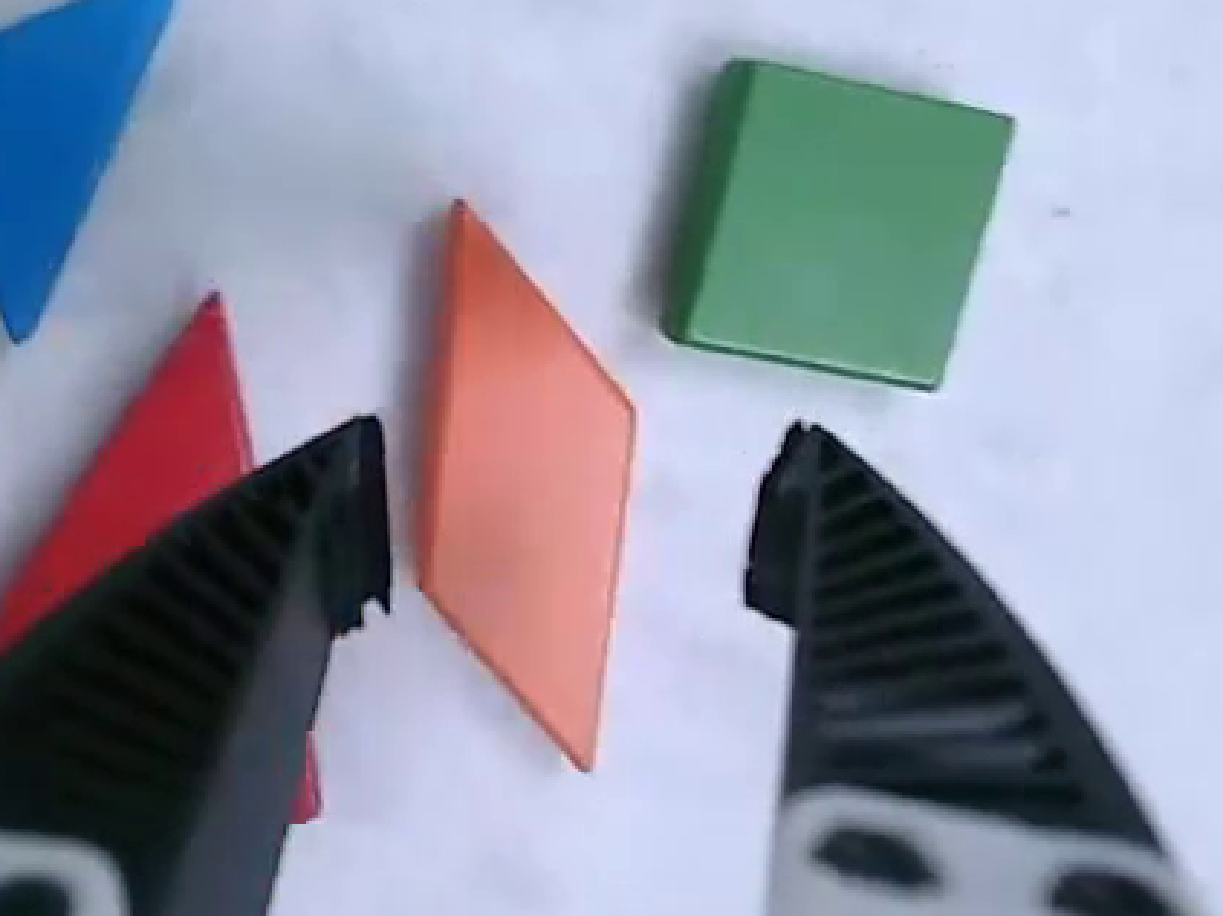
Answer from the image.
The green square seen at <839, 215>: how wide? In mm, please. 36
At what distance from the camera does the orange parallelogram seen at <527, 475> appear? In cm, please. 16.2
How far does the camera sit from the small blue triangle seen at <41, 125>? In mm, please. 145
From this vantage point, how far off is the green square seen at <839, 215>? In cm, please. 15.4
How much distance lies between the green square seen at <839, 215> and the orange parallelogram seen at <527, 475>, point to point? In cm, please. 4.9
